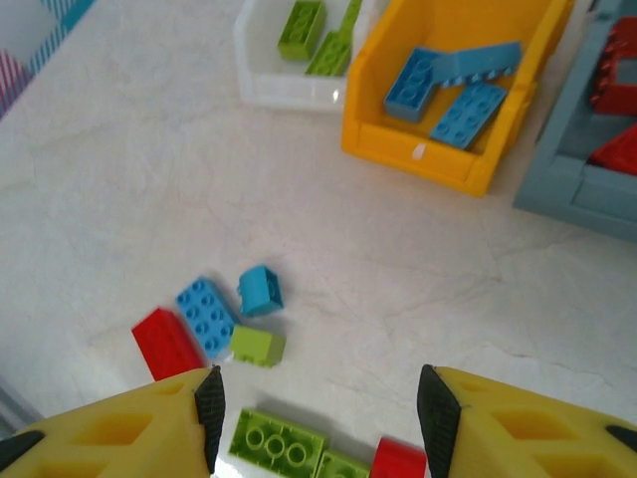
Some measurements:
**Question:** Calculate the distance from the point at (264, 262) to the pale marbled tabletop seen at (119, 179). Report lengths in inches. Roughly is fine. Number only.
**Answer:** 8

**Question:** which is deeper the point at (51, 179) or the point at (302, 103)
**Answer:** point at (51, 179)

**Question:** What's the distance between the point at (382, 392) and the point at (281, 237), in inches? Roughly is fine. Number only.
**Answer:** 6

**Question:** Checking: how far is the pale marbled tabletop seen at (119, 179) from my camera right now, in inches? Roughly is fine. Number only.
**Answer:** 17

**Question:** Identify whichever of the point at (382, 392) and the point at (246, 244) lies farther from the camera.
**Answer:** point at (246, 244)

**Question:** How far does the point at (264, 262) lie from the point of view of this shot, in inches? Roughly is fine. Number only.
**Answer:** 13

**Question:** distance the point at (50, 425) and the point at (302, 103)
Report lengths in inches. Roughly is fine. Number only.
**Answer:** 13

